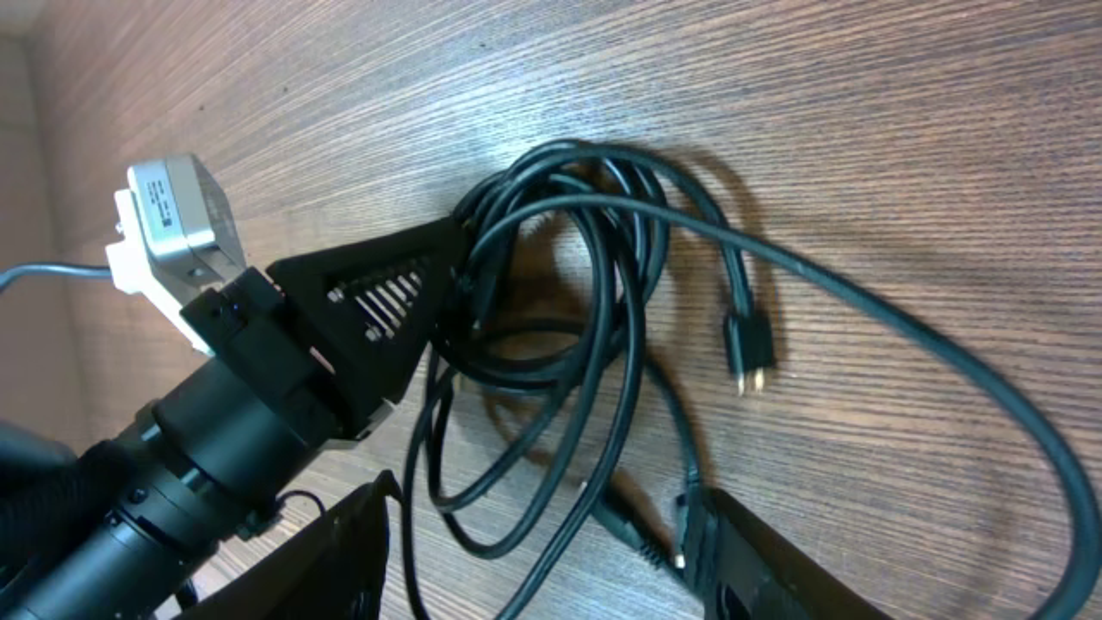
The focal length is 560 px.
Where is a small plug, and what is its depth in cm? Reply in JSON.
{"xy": [748, 329], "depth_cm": 18.6}
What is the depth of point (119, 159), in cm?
55.7
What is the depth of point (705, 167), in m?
0.193
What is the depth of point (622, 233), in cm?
20.7
